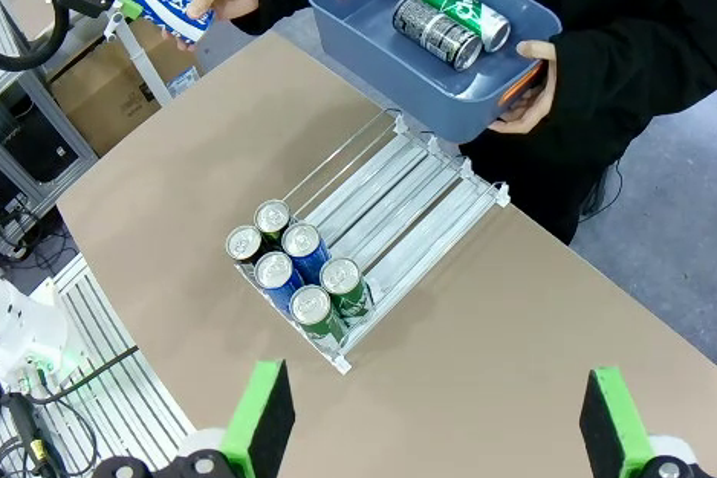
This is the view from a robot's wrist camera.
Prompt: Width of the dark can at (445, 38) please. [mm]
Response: 49 millimeters.

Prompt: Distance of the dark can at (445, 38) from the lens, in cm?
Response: 65.0 centimeters.

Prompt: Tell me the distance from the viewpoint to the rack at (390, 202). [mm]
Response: 885 millimeters.

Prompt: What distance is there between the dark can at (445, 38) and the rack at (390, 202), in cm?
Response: 31.4 centimeters.

